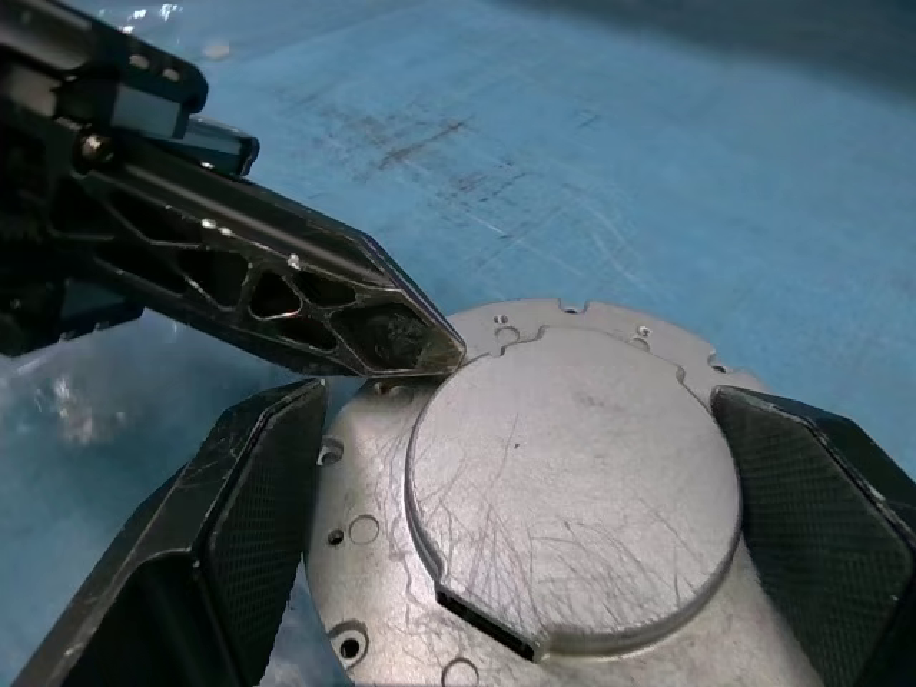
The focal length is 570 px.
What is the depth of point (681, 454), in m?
0.088
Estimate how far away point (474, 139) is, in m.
0.270
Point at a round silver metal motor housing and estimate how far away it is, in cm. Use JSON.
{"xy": [530, 514], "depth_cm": 8.1}
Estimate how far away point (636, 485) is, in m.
0.084
